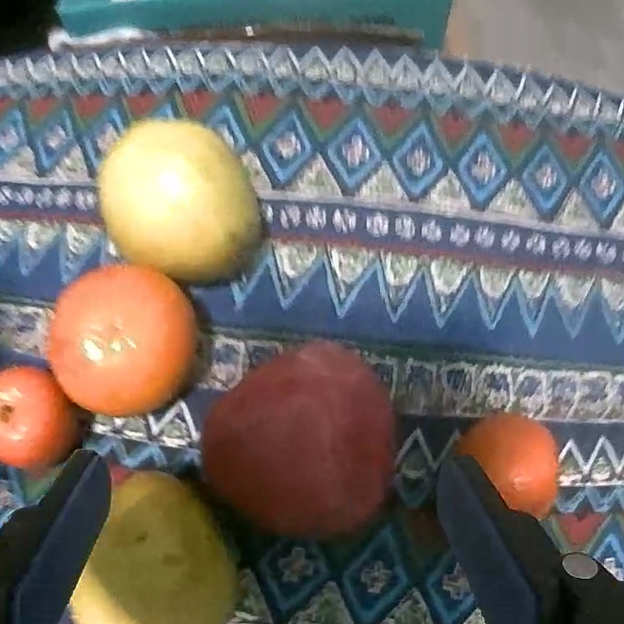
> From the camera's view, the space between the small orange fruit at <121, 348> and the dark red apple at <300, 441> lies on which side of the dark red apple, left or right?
left
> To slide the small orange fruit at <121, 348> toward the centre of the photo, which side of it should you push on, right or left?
left
